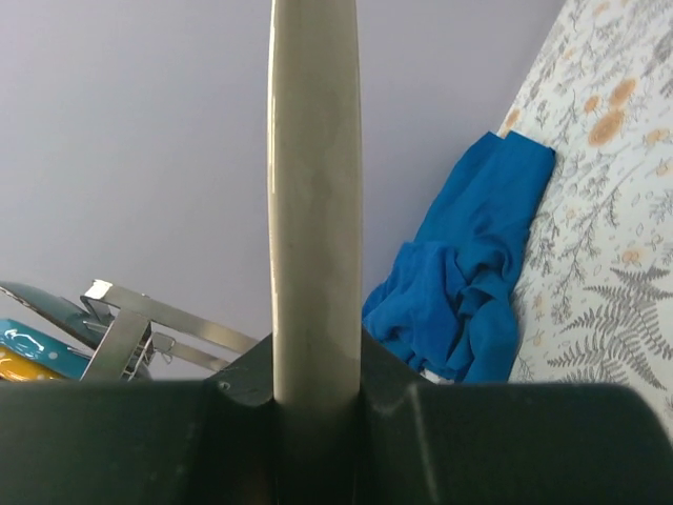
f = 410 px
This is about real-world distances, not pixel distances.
How far are pixel (628, 61) and pixel (26, 226) from each other?
Answer:
Approx. 83.9 cm
Given pixel (611, 230) and pixel (26, 226), return the one closer to the camera.
Answer:
Pixel (611, 230)
what depth is pixel (303, 392) at
Answer:
Approx. 7.0 cm
Give the depth of pixel (211, 34) relative to the camera.
Answer:
Approx. 60.8 cm
Roughly how far is pixel (303, 392) from pixel (74, 202) in the actual scene?
Answer:
Approx. 70.9 cm
Which has the larger distance to the camera, pixel (628, 61) or pixel (74, 202)?
Answer:
Pixel (74, 202)
